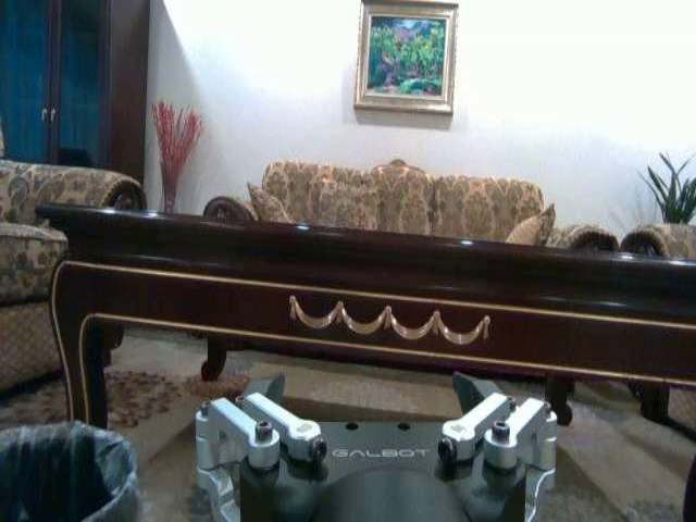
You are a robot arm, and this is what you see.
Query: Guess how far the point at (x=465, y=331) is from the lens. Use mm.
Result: About 766 mm.
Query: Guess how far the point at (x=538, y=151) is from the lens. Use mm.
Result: About 2665 mm.
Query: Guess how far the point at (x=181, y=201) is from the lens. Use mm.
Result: About 2937 mm.
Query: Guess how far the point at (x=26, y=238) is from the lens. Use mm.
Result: About 1138 mm.
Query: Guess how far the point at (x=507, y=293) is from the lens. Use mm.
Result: About 751 mm.
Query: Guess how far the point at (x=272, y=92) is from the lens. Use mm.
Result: About 2884 mm.
